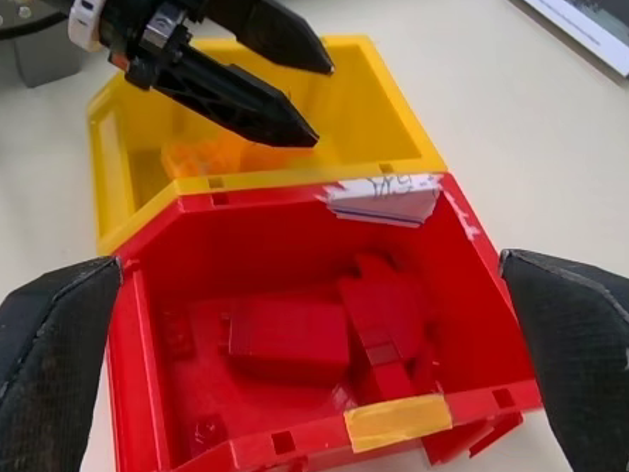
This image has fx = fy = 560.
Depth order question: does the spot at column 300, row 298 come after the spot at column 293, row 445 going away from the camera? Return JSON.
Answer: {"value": true}
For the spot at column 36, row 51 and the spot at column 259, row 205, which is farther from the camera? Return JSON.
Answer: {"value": "spot at column 36, row 51"}
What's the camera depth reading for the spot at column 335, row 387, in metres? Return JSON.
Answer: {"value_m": 0.275}
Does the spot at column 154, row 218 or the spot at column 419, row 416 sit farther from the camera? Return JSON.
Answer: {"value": "spot at column 154, row 218"}
